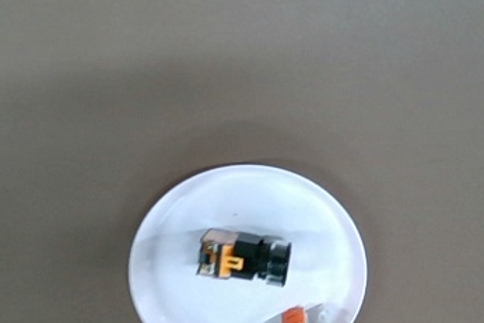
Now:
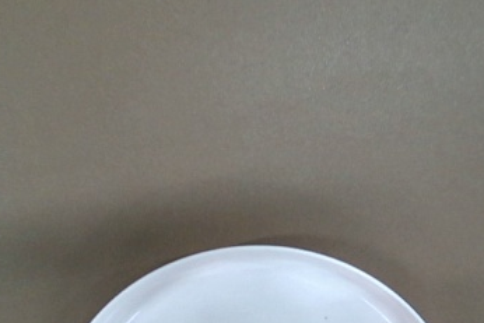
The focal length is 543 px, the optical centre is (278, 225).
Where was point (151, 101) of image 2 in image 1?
[199, 71]
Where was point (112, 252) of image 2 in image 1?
[169, 160]
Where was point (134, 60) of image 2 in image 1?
[190, 45]
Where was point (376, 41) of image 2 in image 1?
[339, 45]
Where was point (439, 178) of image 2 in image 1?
[369, 132]
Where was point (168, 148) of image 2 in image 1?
[207, 101]
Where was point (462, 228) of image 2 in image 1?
[379, 163]
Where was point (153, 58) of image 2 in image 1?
[201, 44]
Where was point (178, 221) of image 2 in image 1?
[210, 145]
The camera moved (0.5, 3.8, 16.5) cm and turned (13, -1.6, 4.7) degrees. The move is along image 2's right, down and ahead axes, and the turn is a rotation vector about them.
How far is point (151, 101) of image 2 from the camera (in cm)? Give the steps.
Same point in image 1: (199, 71)
Lens distortion: small
With the camera's turn undone = (199, 71) rotated by (-13, 1.6, -4.7) degrees = (210, 204)
Shift in y = 204 − 101 = 103 px
Pixels from centre = 204 − 225 = -21 px
Depth = (focal length × move down − pixels from centre × move ahead) / shift = (543 × 3.8 − (-21) × 16.5) / 103 = (2063.4 − (-346.5)) / 103 = 2409.9 / 103 = 23.4 cm
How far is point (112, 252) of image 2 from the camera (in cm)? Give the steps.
Same point in image 1: (169, 160)
Lens distortion: small
With the camera's turn undone = (169, 160) rotated by (-13, 1.6, -4.7) degrees = (185, 292)
Shift in x = 185 − 112 = 73 px
Pixels from centre = 185 − 278 = -93 px
Depth = (focal length × move right − pixels from centre × move ahead) / shift = (543 × 0.5 − (-93) × 16.5) / 73 = (271.5 − (-1534.5)) / 73 = 1806 / 73 = 24.7 cm
